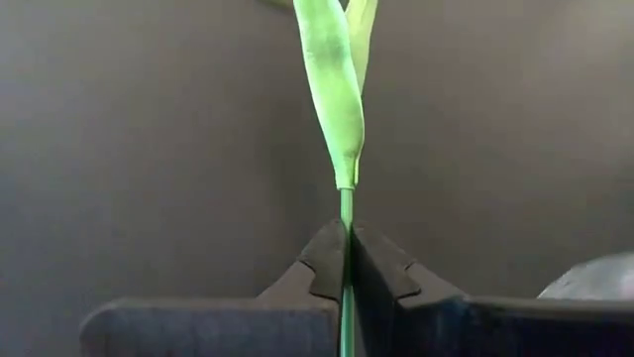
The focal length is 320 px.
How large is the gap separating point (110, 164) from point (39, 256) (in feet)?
0.138

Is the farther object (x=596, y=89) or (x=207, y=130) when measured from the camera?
(x=596, y=89)

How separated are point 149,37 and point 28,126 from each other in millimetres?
67

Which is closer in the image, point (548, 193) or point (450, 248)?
point (450, 248)

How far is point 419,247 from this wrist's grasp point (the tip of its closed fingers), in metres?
0.063

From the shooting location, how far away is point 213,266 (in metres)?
0.131

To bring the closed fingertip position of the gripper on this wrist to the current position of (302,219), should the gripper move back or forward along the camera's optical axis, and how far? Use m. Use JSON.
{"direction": "forward", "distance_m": 0.038}

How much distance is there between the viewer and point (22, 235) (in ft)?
0.390

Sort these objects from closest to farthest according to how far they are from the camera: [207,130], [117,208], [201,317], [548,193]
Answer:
[201,317] < [117,208] < [207,130] < [548,193]

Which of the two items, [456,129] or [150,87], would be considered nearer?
[150,87]

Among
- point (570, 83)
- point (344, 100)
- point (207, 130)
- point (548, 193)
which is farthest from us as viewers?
point (570, 83)

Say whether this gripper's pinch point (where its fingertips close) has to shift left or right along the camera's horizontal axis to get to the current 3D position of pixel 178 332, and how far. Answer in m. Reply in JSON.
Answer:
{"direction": "left", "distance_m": 0.026}

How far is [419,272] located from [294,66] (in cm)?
13.9

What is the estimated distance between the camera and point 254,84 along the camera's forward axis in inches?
6.52

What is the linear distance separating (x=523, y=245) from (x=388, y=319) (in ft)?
0.476

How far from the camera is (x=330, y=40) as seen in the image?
10.9 centimetres

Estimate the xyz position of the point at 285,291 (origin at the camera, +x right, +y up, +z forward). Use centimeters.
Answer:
(-0.6, -2.1, 6.1)

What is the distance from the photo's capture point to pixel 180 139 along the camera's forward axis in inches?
5.76

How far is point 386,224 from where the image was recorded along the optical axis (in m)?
0.157

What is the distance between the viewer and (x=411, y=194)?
16.6cm

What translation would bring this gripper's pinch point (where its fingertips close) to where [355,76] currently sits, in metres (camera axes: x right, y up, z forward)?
(0.002, 0.055, 0.002)

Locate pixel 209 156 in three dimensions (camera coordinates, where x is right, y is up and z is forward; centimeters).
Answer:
(-5.0, 1.1, 14.7)

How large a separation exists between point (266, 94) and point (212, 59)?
0.034 meters

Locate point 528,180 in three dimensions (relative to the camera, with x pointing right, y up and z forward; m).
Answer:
(0.124, 0.000, 0.188)

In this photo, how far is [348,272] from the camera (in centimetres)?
9.2

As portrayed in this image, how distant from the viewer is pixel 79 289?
0.117 meters

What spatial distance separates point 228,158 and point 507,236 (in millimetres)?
151
